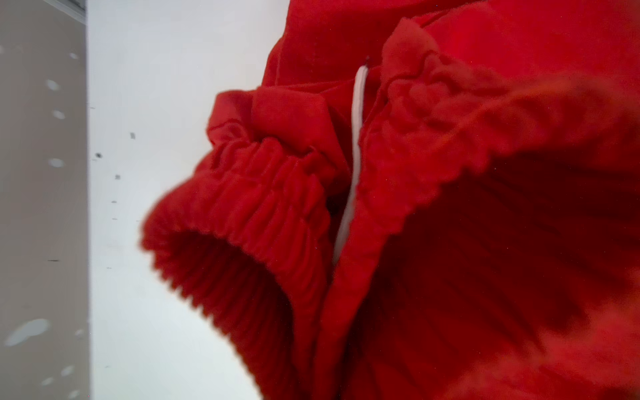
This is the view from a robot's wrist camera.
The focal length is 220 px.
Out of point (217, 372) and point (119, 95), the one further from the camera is point (119, 95).
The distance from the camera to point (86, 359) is 27.0 cm.
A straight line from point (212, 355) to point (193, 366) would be 2.2 cm long.
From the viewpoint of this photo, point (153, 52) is 20.4 cm away.
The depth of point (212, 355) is 18.6 cm.
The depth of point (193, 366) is 19.1 cm.
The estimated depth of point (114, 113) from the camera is 21.7 cm.
